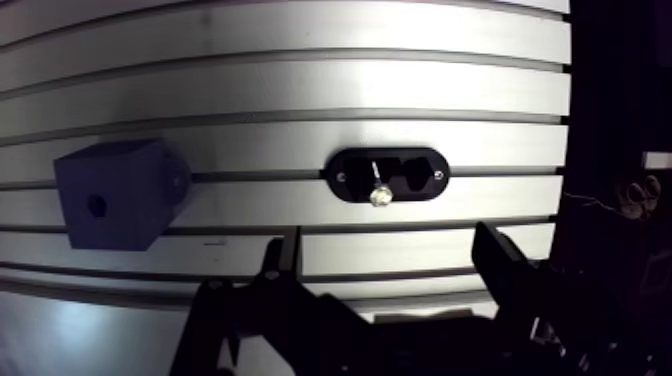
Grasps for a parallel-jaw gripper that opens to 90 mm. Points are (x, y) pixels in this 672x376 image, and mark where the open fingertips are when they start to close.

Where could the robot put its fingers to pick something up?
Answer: [[128, 138], [163, 241]]

